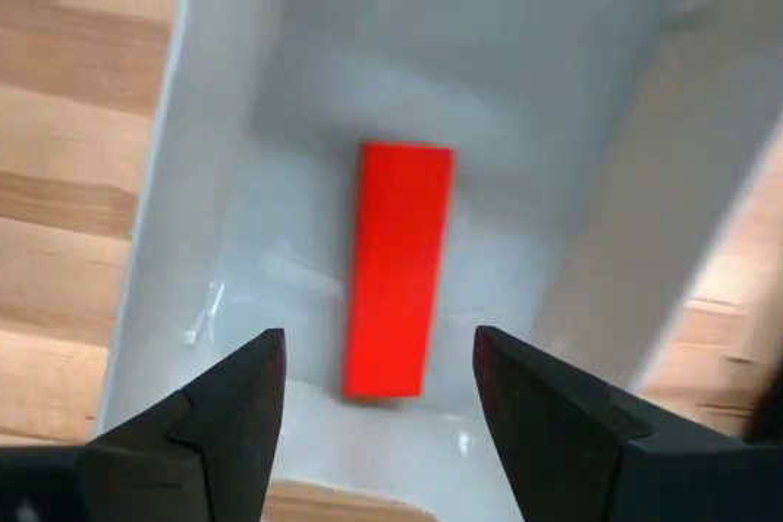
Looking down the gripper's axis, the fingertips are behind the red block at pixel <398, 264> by 5.9 centimetres.
